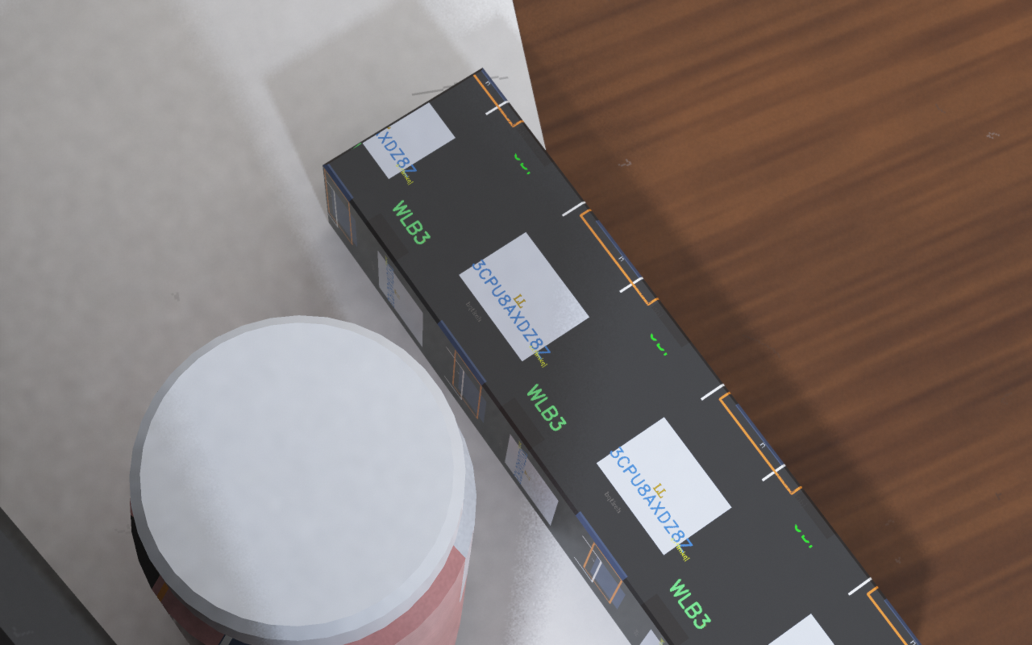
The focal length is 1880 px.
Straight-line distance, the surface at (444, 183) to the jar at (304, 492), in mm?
131 mm

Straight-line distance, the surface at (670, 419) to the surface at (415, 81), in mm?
119 mm

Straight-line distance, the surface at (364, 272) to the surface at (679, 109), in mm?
91 mm

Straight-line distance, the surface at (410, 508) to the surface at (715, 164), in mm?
189 mm

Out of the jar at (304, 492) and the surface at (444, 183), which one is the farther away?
the surface at (444, 183)

